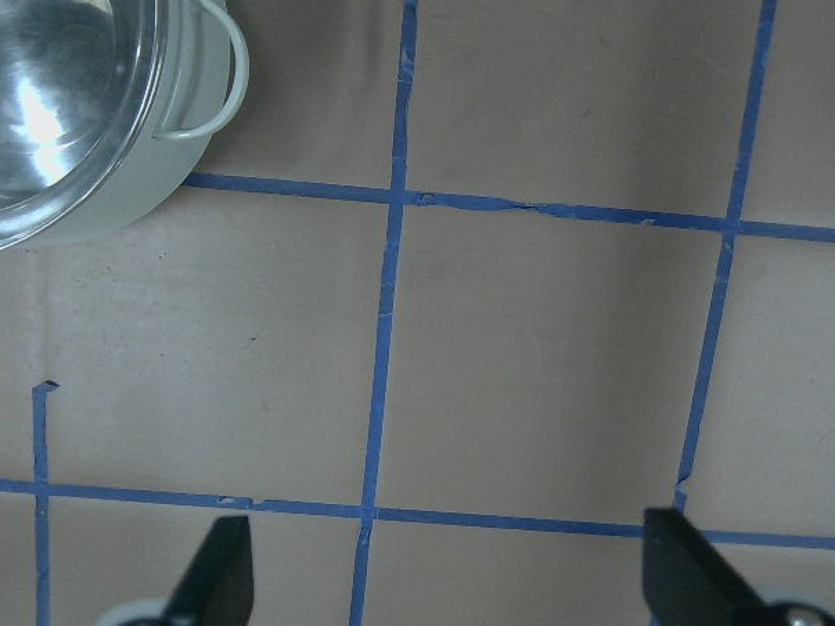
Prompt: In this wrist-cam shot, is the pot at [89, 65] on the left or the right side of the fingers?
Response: The answer is left.

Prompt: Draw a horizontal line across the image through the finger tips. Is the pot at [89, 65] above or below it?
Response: In the image, the pot at [89, 65] is above the finger tips.

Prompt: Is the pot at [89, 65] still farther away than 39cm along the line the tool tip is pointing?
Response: no

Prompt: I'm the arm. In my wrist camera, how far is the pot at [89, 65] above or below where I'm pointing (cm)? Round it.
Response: I'd say 17cm up.

